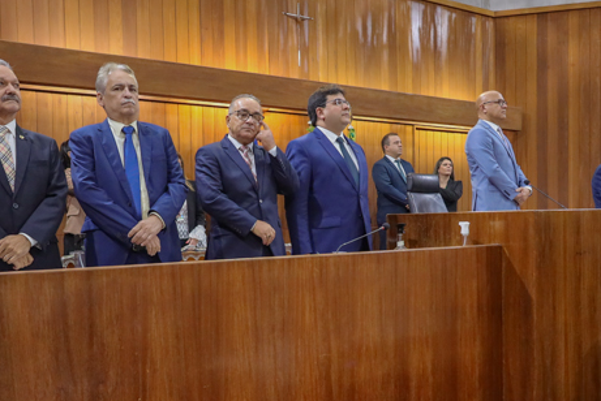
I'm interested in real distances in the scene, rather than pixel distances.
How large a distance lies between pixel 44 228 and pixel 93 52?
8.59ft

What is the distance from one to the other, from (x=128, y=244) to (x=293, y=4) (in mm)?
3720

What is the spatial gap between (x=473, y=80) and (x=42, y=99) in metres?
4.29

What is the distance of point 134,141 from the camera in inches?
90.8

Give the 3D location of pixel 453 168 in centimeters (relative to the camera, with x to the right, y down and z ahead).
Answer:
(144, -29, 634)

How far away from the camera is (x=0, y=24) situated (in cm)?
392

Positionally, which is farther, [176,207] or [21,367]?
[176,207]

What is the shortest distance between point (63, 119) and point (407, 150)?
3.18 metres

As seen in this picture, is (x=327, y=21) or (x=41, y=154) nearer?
(x=41, y=154)

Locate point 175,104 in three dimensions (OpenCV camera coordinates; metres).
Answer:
(-0.91, -0.68, 4.72)

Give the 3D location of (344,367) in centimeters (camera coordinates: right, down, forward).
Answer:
(12, 45, 173)

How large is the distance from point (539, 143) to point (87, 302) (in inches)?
248

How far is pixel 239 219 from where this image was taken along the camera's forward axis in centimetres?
243

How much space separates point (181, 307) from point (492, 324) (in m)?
1.14

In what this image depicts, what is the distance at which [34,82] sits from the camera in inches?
156

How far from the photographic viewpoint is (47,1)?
13.6 feet

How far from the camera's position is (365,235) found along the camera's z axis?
108 inches

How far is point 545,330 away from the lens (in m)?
2.10

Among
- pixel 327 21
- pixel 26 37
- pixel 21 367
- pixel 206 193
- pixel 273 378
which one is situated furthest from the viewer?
pixel 327 21

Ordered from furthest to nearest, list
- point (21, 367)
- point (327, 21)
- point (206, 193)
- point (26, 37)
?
point (327, 21) > point (26, 37) > point (206, 193) > point (21, 367)

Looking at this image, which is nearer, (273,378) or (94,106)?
(273,378)

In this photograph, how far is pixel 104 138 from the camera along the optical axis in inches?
89.7

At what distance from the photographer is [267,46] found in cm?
521
